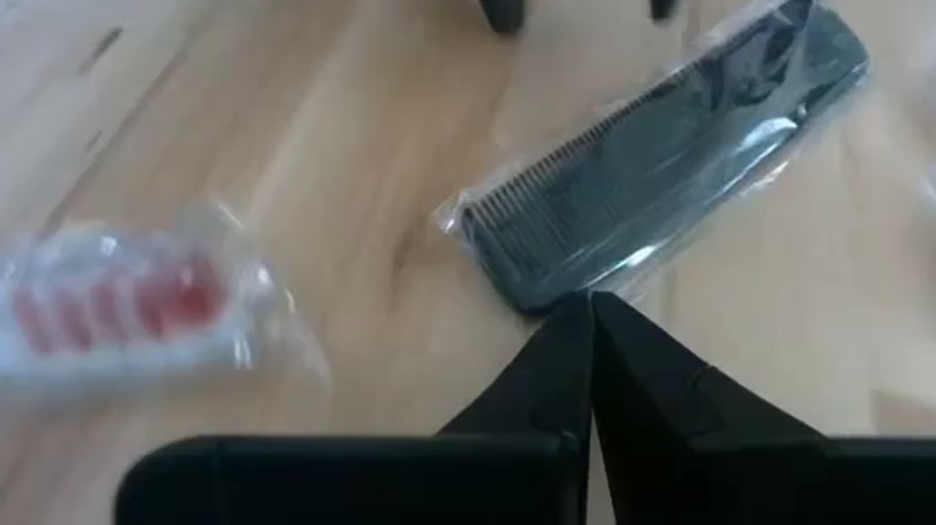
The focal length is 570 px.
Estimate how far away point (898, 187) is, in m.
0.14
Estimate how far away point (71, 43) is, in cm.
12.7
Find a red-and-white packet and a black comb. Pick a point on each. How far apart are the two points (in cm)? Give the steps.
Red-and-white packet: pixel (127, 300), depth ≈ 9.9 cm
Black comb: pixel (656, 140), depth ≈ 12.6 cm
Gap across the image ≈ 10.3 cm
Depth gap = 12.6 − 9.9 = 2.7 cm
Straight-line distance = √(gap across the image² + depth gap²) = √(10.3² + 2.7²) = 10.6 cm
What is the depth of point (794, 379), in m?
0.11
